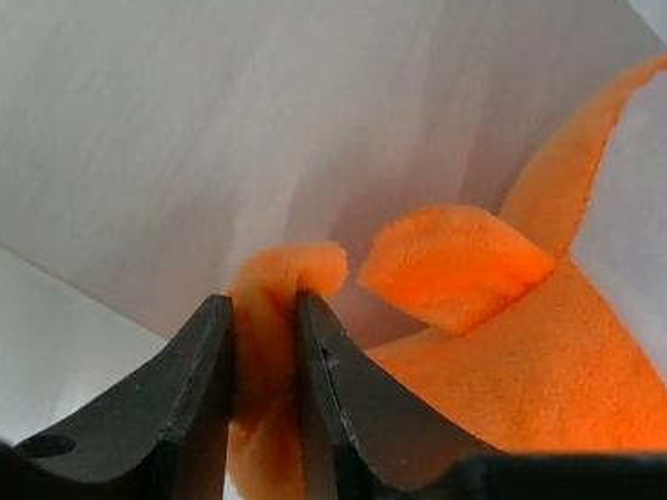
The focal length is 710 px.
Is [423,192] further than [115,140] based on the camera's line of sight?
Yes

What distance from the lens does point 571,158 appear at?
0.195 metres

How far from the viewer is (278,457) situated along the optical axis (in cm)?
13.6

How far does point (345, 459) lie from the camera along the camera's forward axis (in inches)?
2.80

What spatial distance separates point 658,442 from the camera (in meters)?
0.170

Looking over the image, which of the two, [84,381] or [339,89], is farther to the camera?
[339,89]

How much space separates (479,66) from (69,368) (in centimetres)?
15.7

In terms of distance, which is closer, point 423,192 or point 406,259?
point 406,259

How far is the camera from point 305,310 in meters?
0.134

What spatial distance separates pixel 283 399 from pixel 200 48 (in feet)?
0.306

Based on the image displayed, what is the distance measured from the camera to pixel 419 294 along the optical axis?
17.4 cm

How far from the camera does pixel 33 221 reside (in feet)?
0.506

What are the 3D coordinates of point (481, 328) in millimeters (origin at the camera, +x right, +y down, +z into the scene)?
(35, 19, 174)

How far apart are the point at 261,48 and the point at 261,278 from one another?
7.5 centimetres

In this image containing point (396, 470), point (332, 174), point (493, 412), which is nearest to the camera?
point (396, 470)

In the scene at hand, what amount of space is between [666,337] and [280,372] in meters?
0.095

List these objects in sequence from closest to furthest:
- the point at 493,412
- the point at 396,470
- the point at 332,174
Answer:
the point at 396,470 → the point at 493,412 → the point at 332,174

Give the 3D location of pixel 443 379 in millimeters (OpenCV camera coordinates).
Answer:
(24, 29, 164)

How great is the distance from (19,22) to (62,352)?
0.082 meters

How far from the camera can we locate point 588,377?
16.9cm

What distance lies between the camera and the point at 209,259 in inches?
7.02

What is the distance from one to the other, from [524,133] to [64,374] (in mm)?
166

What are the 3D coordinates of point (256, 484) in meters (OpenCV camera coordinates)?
(-0.015, 0.045, 0.137)
